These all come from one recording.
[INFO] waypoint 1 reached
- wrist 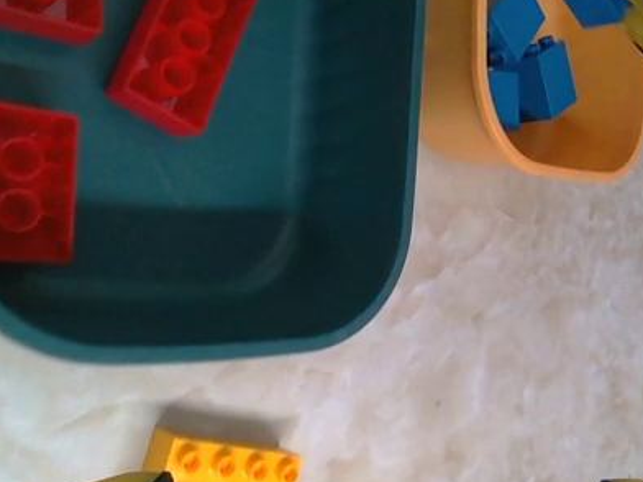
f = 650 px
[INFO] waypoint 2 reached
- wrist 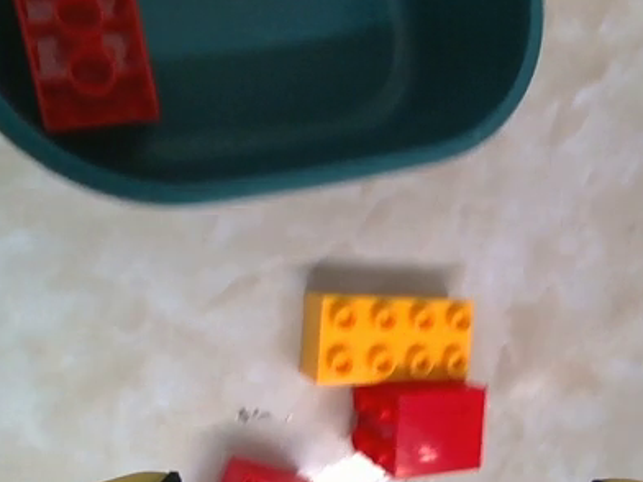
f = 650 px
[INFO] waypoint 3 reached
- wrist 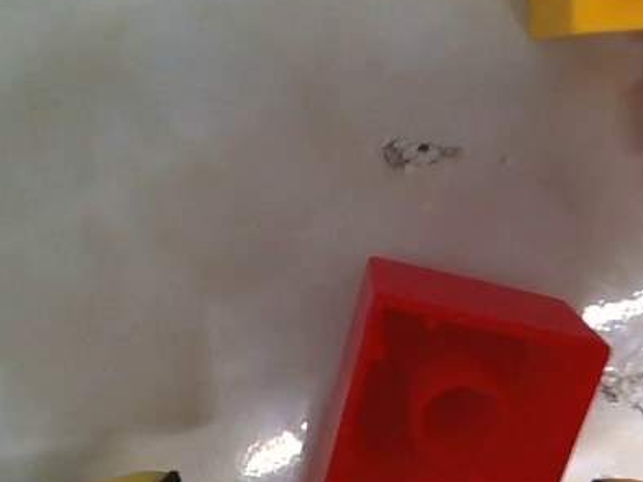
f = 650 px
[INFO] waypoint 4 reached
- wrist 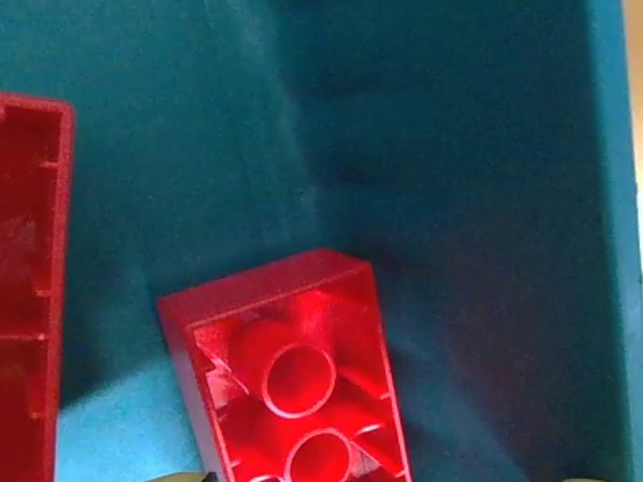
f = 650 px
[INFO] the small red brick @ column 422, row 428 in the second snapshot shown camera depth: 227 mm
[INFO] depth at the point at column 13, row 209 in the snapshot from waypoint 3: 100 mm
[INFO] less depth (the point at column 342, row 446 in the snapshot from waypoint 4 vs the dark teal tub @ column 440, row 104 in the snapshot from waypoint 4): the dark teal tub @ column 440, row 104 in the snapshot from waypoint 4
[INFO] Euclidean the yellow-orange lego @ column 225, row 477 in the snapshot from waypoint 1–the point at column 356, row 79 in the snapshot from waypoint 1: 174 mm
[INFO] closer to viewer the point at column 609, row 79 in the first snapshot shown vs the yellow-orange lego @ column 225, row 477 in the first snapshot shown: the yellow-orange lego @ column 225, row 477 in the first snapshot shown
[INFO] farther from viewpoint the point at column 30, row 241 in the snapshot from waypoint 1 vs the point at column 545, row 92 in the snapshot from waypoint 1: the point at column 545, row 92 in the snapshot from waypoint 1
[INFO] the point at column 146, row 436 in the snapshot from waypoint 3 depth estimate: 109 mm
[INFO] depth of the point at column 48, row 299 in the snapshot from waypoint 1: 232 mm
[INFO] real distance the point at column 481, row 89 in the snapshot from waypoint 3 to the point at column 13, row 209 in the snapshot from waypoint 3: 71 mm
